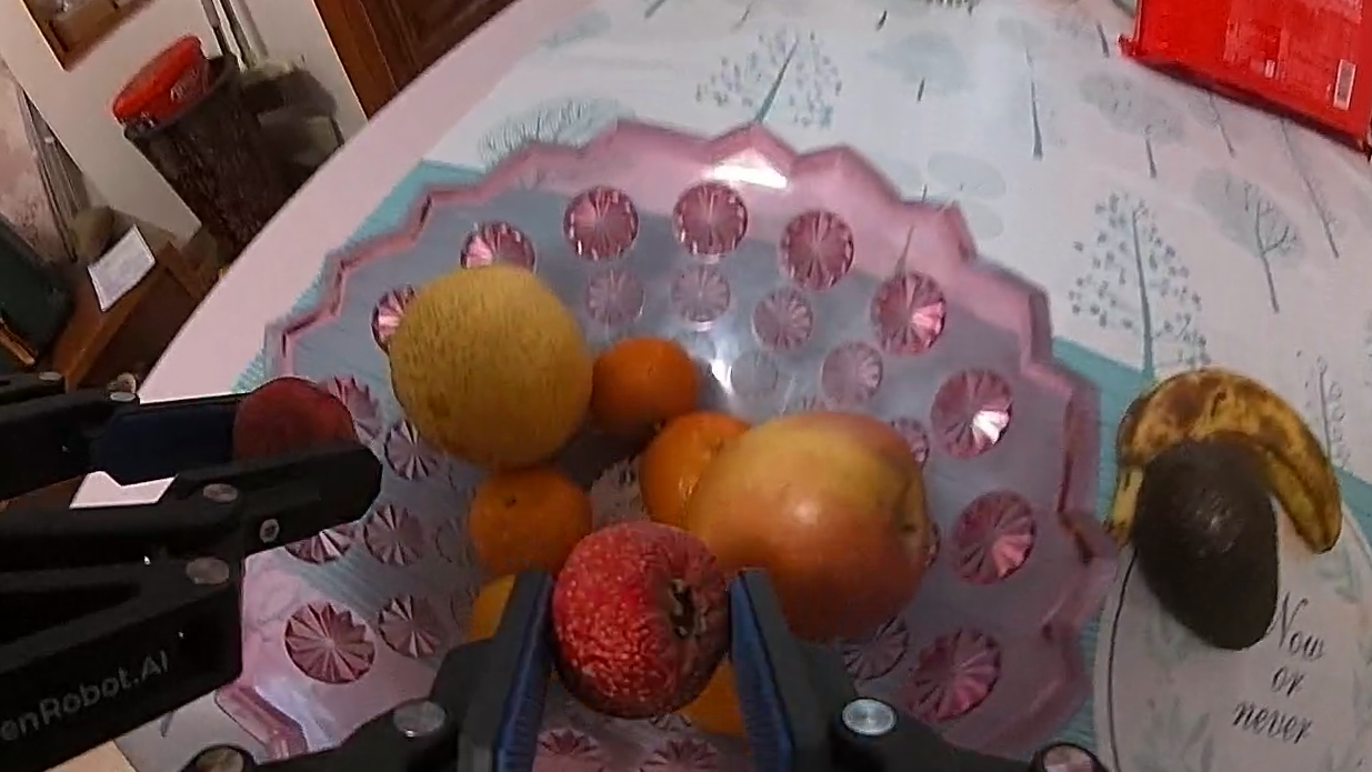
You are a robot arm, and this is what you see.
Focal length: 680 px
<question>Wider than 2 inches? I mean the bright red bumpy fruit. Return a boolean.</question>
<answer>false</answer>
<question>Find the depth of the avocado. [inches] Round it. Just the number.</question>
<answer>6</answer>
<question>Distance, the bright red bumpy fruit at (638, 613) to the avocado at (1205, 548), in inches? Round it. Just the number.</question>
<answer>8</answer>
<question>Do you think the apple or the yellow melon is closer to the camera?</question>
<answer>apple</answer>
